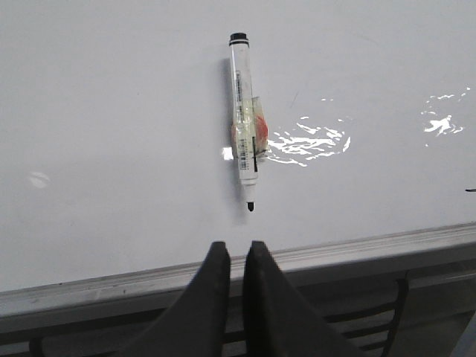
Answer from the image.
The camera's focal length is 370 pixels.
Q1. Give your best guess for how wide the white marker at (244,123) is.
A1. 1.5 centimetres

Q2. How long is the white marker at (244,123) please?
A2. 13.6 centimetres

